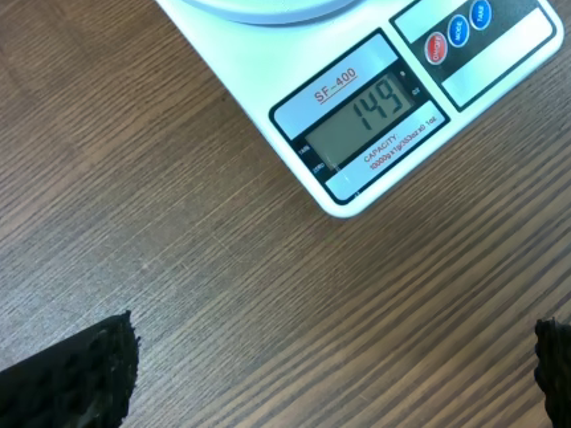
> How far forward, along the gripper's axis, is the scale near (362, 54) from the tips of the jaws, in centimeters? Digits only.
14
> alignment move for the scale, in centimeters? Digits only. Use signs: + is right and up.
1, 4
